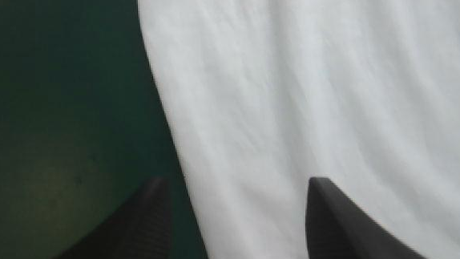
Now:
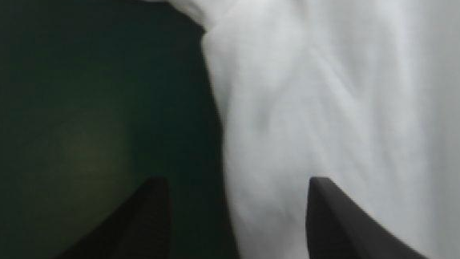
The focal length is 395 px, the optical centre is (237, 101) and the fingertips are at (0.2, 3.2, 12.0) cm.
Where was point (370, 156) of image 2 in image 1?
[235, 12]
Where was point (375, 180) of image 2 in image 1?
[239, 28]
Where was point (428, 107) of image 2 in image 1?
out of view
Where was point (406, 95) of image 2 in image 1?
out of view
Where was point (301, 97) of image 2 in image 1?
out of view
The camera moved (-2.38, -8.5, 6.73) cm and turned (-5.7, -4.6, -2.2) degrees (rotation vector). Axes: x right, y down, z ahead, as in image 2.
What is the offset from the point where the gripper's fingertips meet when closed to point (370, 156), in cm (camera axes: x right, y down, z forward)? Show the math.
Match in image 1: (235, 12)
Lens distortion: small
Without the rotation = (235, 12) rotated by (5.7, 4.6, 2.2) degrees = (271, -30)
Disparity in y = -30 − 156 = -186 px
Pixels from centre = -30 − 101 = -131 px
Depth = (focal length × move down − pixels from centre × move ahead) / disparity = (395 × (-8.5) − (-131) × 6.73) / (-186) = (-3357.5 − (-881.63)) / (-186) = -2475.87 / (-186) = 13.3 cm
Right of the camera = (x − centre x) × depth / focal length = (370 − 237) × 13.3 / 395 = 4.5 cm
Down from the camera = (y − centre y) × depth / focal length = (156 − 101) × 13.3 / 395 = 1.9 cm
Offset = (right, down, depth) − fingertips = (4.5, 1.9, 13.3) − (0.2, 3.2, 12.0) = (4.3, -1.3, 1.3) cm
Would closing now pinch that exact spot? no
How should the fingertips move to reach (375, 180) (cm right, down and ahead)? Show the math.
Match in image 1: (239, 28)
Lens distortion: small
Without the rotation = (239, 28) rotated by (5.7, 4.6, 2.2) degrees = (275, -13)
Disparity in y = -13 − 180 = -193 px
Pixels from centre = -13 − 101 = -114 px
Depth = (focal length × move down − pixels from centre × move ahead) / disparity = (395 × (-8.5) − (-114) × 6.73) / (-193) = (-3357.5 − (-767.22)) / (-193) = -2590.28 / (-193) = 13.4 cm
Right of the camera = (x − centre x) × depth / focal length = (375 − 237) × 13.4 / 395 = 4.7 cm
Down from the camera = (y − centre y) × depth / focal length = (180 − 101) × 13.4 / 395 = 2.7 cm
Offset = (right, down, depth) − fingertips = (4.7, 2.7, 13.4) − (0.2, 3.2, 12.0) = (4.5, -0.5, 1.4) cm
Would closing now pinch that exact spot? maybe
